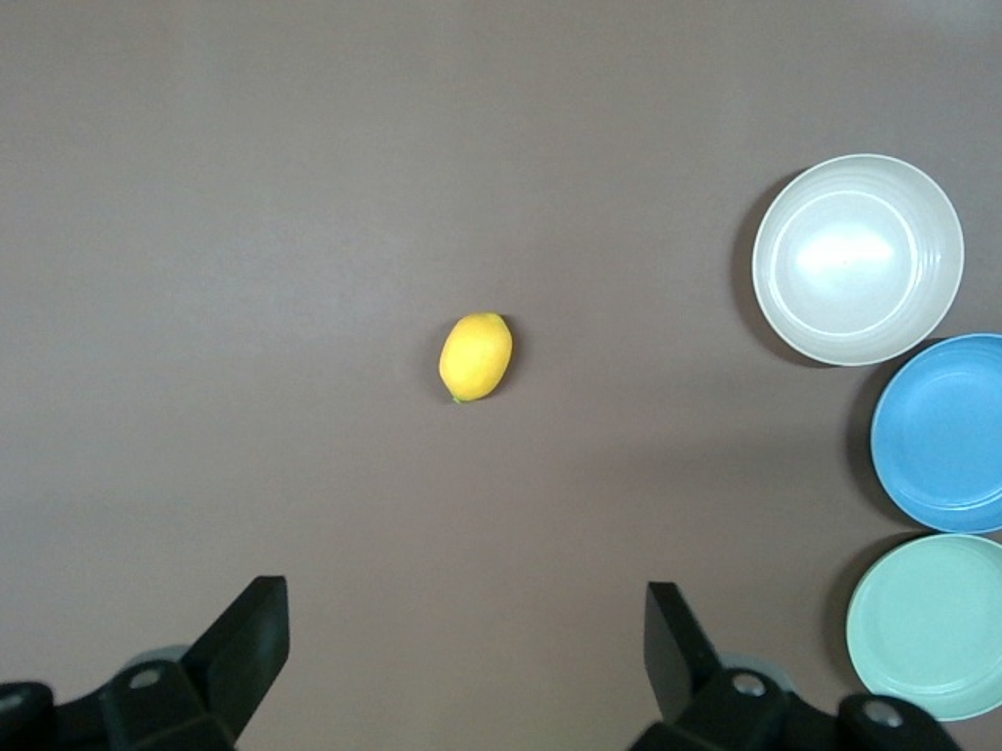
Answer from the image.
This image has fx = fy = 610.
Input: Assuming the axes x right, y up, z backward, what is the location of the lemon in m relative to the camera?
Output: (-0.028, 0.021, -0.559)
